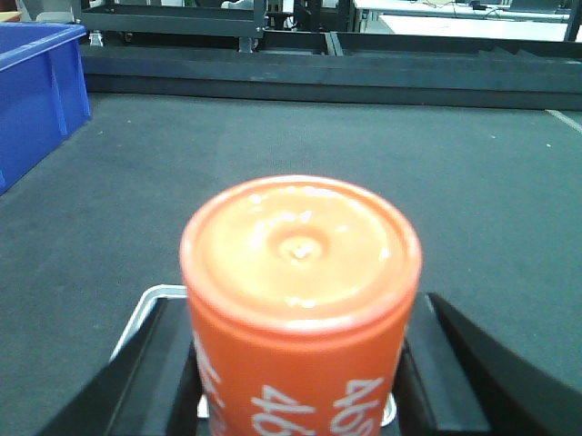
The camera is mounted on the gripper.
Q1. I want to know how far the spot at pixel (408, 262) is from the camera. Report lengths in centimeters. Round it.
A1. 8 cm, roughly.

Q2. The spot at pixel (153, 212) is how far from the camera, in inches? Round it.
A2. It's about 23 in away.

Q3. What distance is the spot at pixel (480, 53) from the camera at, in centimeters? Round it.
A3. About 170 cm from the camera.

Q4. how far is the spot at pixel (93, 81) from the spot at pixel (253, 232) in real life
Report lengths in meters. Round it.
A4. Somewhere around 1.05 m.

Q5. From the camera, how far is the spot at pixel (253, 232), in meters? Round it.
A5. That's 0.09 m.

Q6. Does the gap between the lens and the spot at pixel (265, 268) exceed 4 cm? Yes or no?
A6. yes

